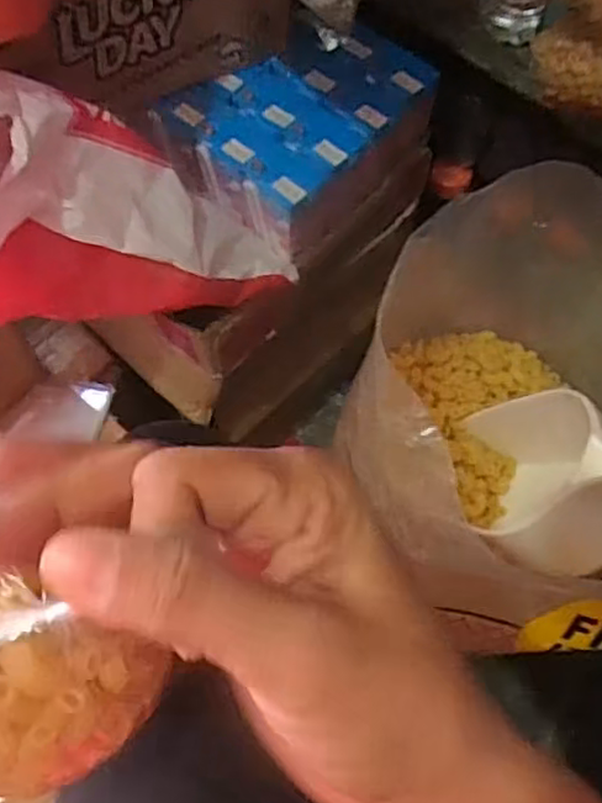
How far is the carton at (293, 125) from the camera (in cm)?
56.6
